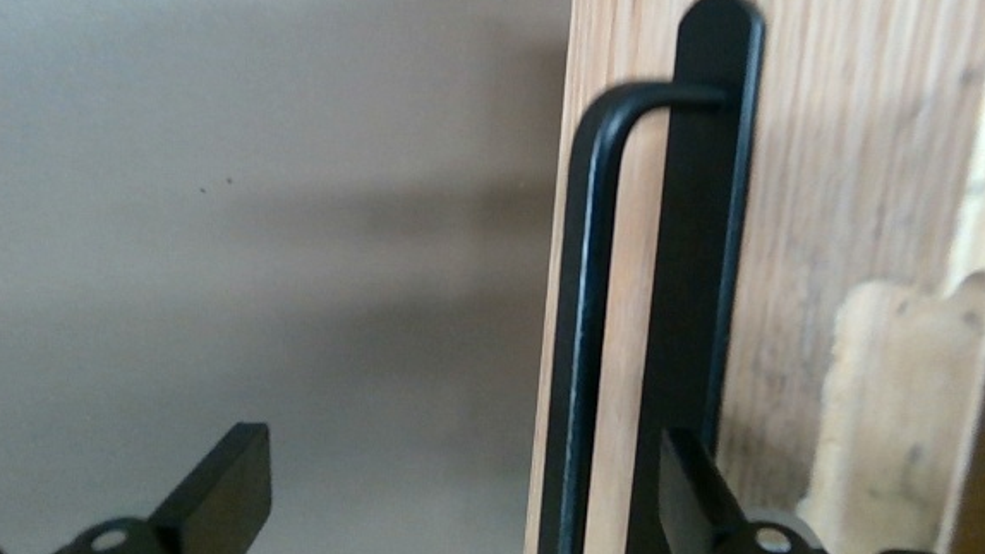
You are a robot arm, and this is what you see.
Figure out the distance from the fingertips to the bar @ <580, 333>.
3.4 cm
